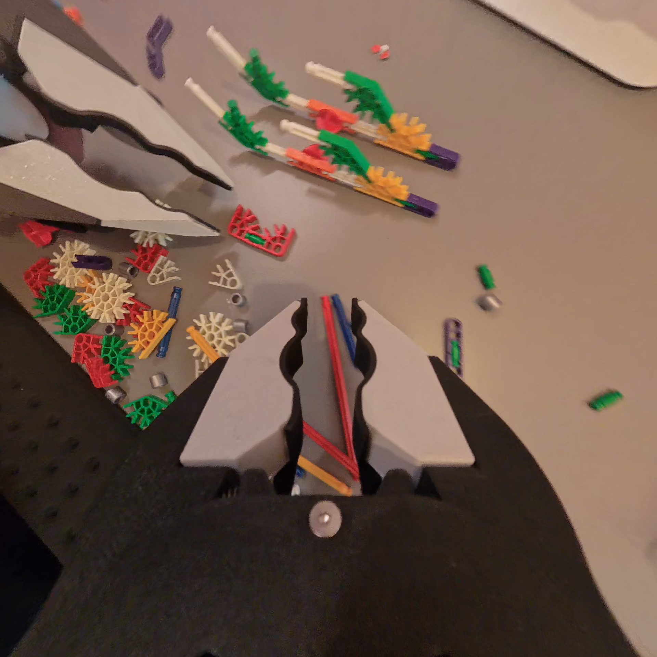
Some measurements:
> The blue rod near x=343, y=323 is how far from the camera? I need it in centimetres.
19.6 centimetres
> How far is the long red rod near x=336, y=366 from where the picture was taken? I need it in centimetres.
19.4 centimetres
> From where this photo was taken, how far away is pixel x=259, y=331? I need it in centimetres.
10.6 centimetres
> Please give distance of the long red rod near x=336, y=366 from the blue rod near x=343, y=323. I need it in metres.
0.031 metres
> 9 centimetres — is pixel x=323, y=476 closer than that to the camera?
no
